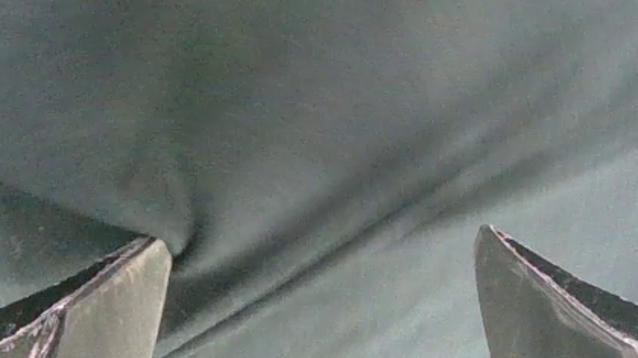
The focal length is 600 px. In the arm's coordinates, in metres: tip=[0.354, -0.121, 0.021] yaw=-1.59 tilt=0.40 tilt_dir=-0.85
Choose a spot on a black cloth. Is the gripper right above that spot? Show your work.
Black cloth: at (356, 35)
Spot straight below the gripper: (303, 217)
Offset right in the picture ≈ 0.014 m
Offset up in the picture ≈ 0.047 m
Picture right, in the arm's axes = (cos(yaw), sin(yaw)) = (cos(-1.59), sin(-1.59)) = (-0.019, -1.000)
Picture up, in the arm's axes = (-sin(yaw), cos(yaw)) = (1.000, -0.019)
Move = offset right × picture right + offset up × picture up = 0.014 × (-0.019, -1.000) + 0.047 × (1.000, -0.019) = (0.047, -0.015) m
Target = tip + move = (0.354, -0.121) + (0.047, -0.015) = (0.401, -0.136) m
Length of the move = √(0.047² + (-0.015)²) = 0.049 m
Lined up (within 0.02 m)? 0.049 ≥ 0.02, so no
